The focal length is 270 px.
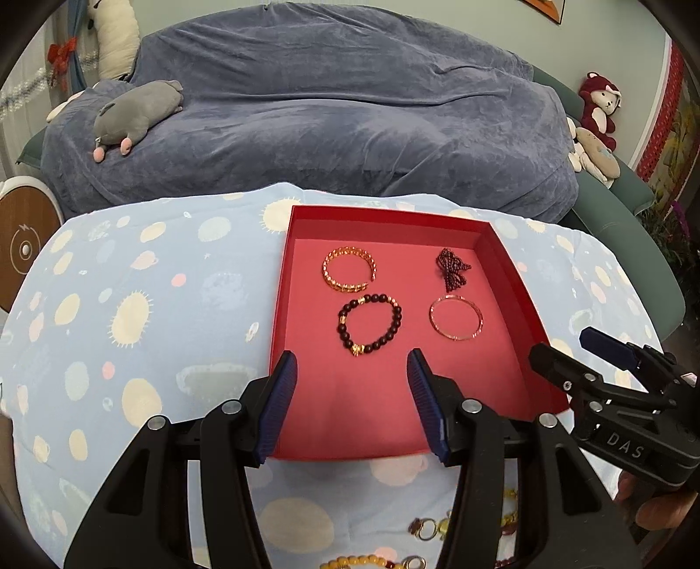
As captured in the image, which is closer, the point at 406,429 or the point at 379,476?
the point at 379,476

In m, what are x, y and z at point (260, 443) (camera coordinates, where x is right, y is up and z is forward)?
(-0.027, -0.047, 0.066)

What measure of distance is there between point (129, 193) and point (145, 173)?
9.6cm

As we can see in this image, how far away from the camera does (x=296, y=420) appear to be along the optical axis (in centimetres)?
18.5

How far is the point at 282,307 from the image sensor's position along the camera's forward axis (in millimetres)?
217

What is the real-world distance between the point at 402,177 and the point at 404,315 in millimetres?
621

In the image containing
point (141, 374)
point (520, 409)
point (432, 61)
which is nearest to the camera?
point (141, 374)

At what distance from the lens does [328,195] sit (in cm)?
37.9

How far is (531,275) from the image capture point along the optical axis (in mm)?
326

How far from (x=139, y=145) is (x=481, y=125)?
125.7 cm

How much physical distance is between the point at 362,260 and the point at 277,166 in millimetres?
539

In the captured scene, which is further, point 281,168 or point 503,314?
point 281,168

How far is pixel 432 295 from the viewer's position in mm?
280

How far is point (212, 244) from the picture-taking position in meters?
0.292

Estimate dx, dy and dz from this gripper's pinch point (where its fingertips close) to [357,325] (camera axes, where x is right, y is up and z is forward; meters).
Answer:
(0.006, -0.003, 0.116)

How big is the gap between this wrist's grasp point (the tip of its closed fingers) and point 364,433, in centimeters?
9.7

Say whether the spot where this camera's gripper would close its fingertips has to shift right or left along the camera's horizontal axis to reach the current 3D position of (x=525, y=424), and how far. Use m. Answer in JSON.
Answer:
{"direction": "right", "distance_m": 0.059}

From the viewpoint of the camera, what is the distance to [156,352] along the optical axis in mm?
199

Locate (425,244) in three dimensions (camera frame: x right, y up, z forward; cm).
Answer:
(9.4, 5.0, 32.4)

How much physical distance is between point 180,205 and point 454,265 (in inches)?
15.50

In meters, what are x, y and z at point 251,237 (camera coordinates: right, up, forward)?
(-0.119, 0.056, 0.306)

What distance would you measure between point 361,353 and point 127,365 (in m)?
0.227

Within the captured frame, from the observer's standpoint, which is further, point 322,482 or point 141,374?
point 141,374

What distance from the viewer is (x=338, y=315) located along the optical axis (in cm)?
24.8

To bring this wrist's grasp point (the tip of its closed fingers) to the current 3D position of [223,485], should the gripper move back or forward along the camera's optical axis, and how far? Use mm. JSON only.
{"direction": "back", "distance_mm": 85}

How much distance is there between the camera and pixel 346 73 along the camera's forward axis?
83.7cm

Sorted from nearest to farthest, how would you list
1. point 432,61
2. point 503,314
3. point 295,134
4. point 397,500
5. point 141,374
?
1. point 397,500
2. point 141,374
3. point 503,314
4. point 295,134
5. point 432,61
